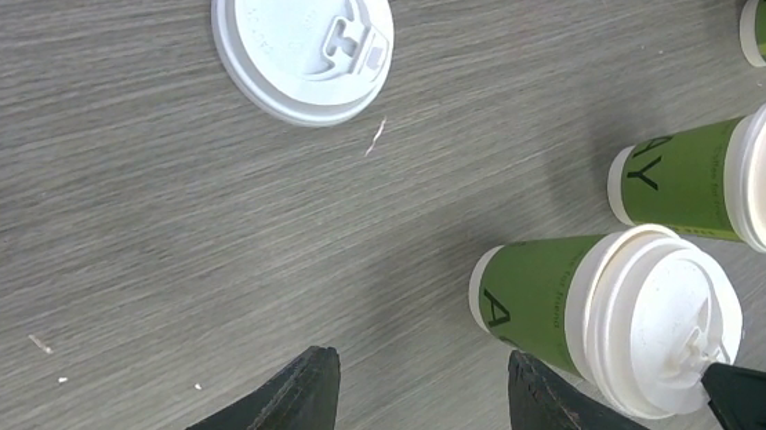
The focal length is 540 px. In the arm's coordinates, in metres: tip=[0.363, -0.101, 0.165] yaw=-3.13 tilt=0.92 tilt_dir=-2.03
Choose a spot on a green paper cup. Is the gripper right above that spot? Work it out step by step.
Green paper cup: pixel (750, 179)
Going straight down, the gripper lands at: (274, 305)
Error right in the image: about 0.233 m
Error up in the image: about 0.067 m
Image right, in the arm's axes = (cos(yaw), sin(yaw)) = (cos(-3.13), sin(-3.13)) = (-1.000, -0.012)
Image up, in the arm's axes = (-sin(yaw), cos(yaw)) = (0.012, -1.000)
Move = error right * image right + error up * image up = 0.233 * (-1.000, -0.012) + 0.067 * (0.012, -1.000) = (-0.232, -0.070) m
Target = tip + move = (0.363, -0.101) + (-0.232, -0.070) = (0.131, -0.171) m
Length of the move = sqrt((-0.232)^2 + (-0.070)^2) = 0.242 m
Lined up (within 0.02 m)? 0.242 >= 0.02, so no
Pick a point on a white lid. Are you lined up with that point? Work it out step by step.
White lid: pixel (304, 33)
Going straight down, the gripper lands at: (274, 305)
Error right in the image: about 0.012 m
Error up in the image: about 0.131 m
Image right, in the arm's axes = (cos(yaw), sin(yaw)) = (cos(-3.13), sin(-3.13)) = (-1.000, -0.012)
Image up, in the arm's axes = (-sin(yaw), cos(yaw)) = (0.012, -1.000)
Move = error right * image right + error up * image up = 0.012 * (-1.000, -0.012) + 0.131 * (0.012, -1.000) = (-0.010, -0.131) m
Target = tip + move = (0.363, -0.101) + (-0.010, -0.131) = (0.353, -0.232) m
Length of the move = sqrt((-0.010)^2 + (-0.131)^2) = 0.131 m
Lined up (within 0.02 m)? 0.131 >= 0.02, so no
